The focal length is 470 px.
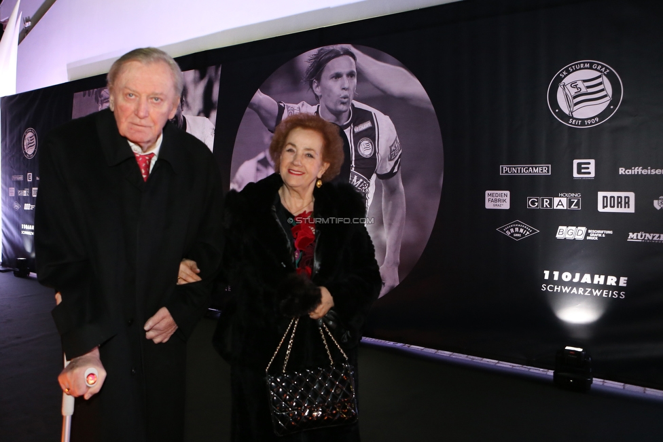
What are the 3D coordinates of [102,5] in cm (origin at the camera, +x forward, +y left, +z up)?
(641, 314, 296)

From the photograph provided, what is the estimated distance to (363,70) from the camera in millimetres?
4168

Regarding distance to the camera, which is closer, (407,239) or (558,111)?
(558,111)

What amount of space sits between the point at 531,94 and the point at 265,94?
2.60 metres

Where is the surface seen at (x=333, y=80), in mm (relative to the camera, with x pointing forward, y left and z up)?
(4352, -16, 1310)

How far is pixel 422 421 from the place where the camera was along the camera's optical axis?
2.77 m

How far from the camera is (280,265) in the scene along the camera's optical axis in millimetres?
1746

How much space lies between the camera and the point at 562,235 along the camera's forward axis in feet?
11.0

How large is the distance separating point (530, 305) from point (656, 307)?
78 centimetres

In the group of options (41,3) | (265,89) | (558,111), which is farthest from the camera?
(41,3)

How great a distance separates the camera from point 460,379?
3.42 metres

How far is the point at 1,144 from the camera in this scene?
820 centimetres

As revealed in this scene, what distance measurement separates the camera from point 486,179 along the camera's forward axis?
11.9ft

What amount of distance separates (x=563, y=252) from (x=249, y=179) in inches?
121

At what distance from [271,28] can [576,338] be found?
4.00 meters

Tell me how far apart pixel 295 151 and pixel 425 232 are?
2248 mm

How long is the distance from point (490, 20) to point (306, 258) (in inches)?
108

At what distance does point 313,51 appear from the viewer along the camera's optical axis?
449 cm

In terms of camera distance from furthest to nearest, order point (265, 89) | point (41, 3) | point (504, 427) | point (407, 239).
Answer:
point (41, 3) → point (265, 89) → point (407, 239) → point (504, 427)

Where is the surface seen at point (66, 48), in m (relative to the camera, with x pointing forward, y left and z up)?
(7.18, 4.08, 2.65)

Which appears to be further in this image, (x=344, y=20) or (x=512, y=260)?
(x=344, y=20)

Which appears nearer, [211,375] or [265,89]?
[211,375]

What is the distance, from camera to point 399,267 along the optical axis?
13.2 feet
